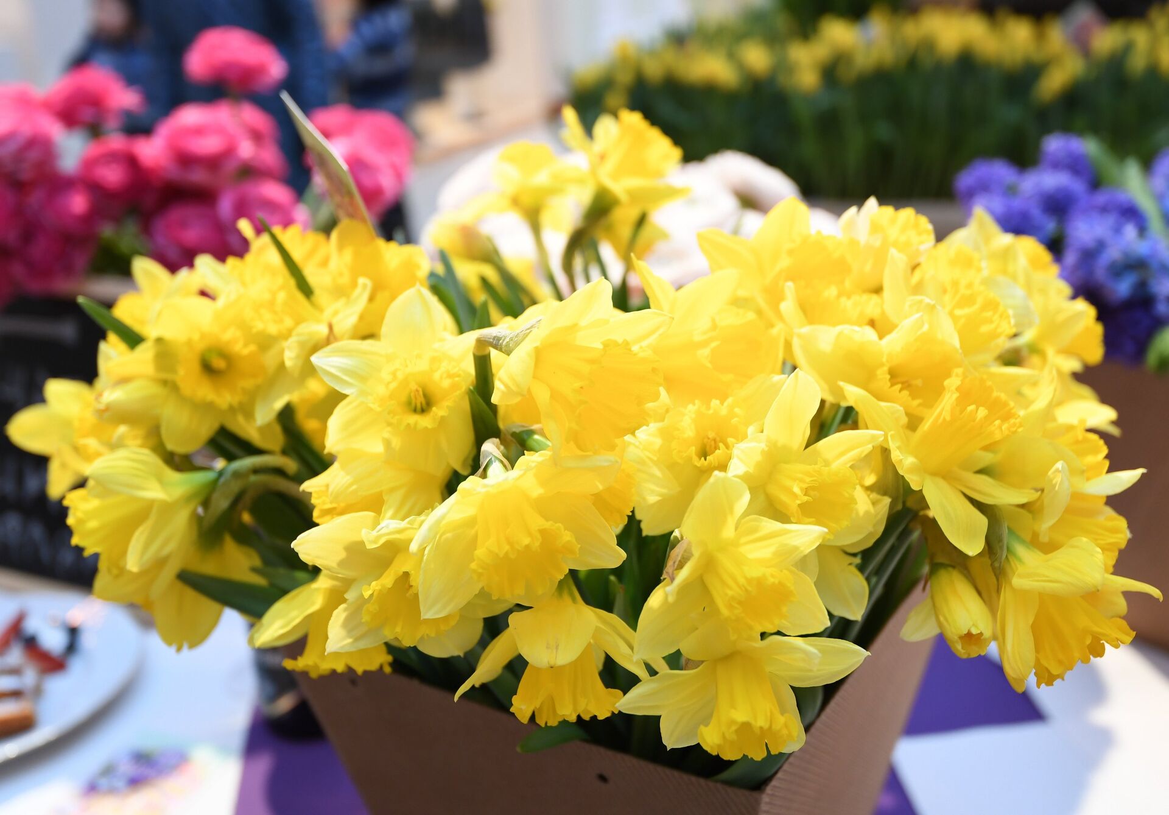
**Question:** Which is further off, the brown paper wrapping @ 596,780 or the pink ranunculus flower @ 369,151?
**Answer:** the pink ranunculus flower

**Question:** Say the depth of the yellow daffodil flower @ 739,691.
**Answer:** about 488 mm

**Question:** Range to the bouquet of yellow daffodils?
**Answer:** about 480 mm

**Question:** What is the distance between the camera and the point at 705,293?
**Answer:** about 521 mm

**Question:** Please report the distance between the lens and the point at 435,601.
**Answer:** about 480 mm

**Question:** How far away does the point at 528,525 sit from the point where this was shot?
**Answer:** about 472 mm

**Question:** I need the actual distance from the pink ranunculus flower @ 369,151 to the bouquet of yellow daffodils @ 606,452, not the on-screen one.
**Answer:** about 465 mm

